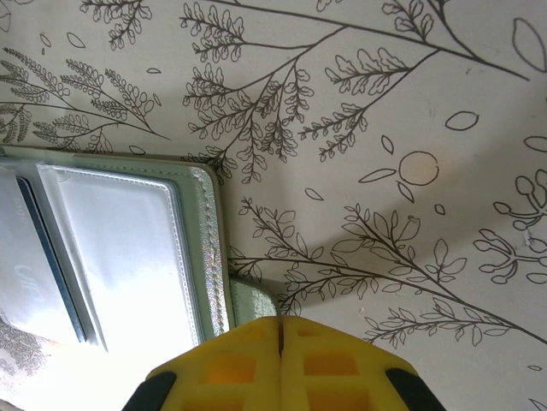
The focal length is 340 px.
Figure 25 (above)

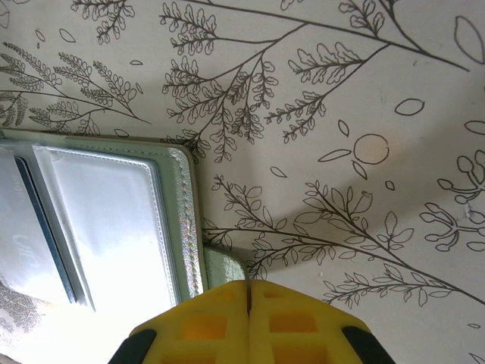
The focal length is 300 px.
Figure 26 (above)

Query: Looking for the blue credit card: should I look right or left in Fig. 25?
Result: left
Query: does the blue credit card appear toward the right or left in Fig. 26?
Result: left
